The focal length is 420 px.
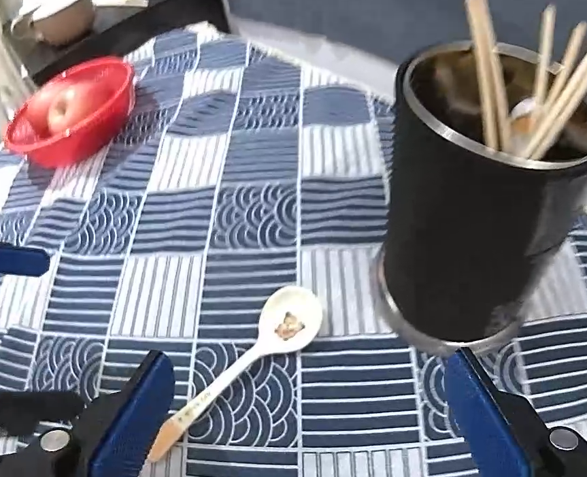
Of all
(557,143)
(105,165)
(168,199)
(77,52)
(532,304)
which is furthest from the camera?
(77,52)

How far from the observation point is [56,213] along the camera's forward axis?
38.2 centimetres

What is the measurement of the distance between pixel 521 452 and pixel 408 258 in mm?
158

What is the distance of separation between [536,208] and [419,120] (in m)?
0.06

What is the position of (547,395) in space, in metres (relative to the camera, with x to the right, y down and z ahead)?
(0.163, 0.100, 0.220)

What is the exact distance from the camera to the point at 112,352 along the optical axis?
28.2 cm

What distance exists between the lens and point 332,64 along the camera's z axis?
0.51m

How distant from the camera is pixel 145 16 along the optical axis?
57.0 cm

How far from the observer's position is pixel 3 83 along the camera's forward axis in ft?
2.86

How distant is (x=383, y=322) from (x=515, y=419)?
19.6 centimetres

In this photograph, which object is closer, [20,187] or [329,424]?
[329,424]

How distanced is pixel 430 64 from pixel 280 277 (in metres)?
0.18

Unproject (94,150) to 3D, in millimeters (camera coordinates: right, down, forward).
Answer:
(-223, -99, 426)

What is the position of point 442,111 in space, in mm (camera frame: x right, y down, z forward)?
(79, -68, 208)

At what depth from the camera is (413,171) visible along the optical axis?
17.7cm

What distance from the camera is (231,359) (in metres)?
0.27

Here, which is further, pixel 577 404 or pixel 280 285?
pixel 280 285

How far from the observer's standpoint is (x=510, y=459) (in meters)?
0.07

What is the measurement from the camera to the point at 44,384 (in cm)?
27.0

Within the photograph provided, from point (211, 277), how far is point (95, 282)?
10.5 centimetres

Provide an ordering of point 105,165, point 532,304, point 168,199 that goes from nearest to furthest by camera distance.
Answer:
point 532,304 → point 168,199 → point 105,165

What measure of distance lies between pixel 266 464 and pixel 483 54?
0.26m

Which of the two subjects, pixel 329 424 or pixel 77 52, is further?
pixel 77 52
